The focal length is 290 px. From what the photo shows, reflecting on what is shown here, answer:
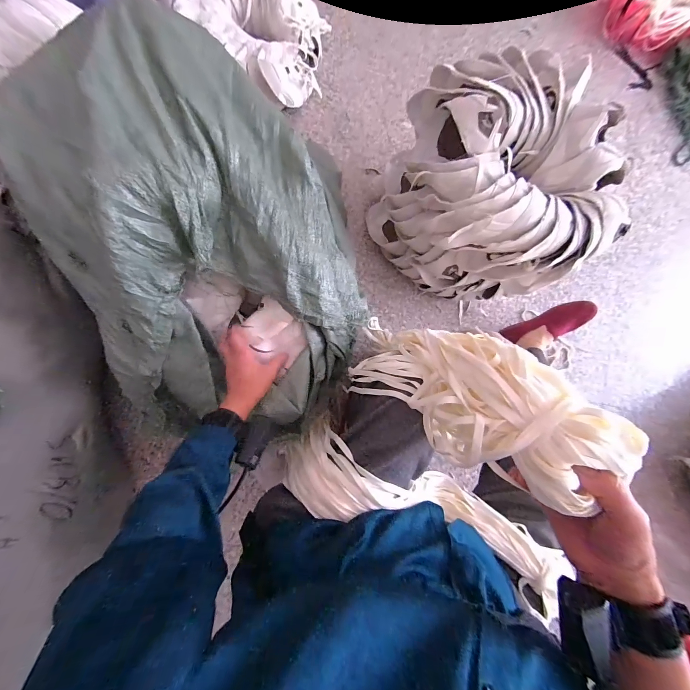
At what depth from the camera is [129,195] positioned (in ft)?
1.195

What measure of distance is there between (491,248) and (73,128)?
0.663m

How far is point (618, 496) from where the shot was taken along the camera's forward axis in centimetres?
22.4

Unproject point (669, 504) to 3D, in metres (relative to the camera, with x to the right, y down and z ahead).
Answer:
(1.086, 0.534, 0.970)

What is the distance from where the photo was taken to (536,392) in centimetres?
25.4

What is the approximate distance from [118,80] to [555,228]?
70.0 centimetres

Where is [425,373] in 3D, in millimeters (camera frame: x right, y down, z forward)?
(104, 36, 372)

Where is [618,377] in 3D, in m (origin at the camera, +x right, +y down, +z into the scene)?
(0.851, 0.102, 0.902)

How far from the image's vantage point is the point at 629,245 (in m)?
0.963

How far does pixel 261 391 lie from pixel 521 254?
540mm

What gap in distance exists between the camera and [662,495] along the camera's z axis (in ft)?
3.177

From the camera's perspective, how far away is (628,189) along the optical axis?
102.6cm

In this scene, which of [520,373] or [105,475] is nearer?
[520,373]

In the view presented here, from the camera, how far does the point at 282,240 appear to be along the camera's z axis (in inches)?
18.18

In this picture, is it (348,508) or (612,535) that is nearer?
(612,535)

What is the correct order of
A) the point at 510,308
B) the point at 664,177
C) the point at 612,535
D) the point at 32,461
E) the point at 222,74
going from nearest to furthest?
1. the point at 612,535
2. the point at 222,74
3. the point at 32,461
4. the point at 510,308
5. the point at 664,177

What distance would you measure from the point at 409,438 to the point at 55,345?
2.312 feet

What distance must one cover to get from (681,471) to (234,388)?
135.3 cm

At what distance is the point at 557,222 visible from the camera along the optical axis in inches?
20.54

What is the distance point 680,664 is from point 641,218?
4.334 ft

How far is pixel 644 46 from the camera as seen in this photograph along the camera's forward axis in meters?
1.012

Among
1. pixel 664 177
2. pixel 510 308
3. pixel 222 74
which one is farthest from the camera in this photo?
pixel 664 177

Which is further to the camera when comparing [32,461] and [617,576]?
[32,461]
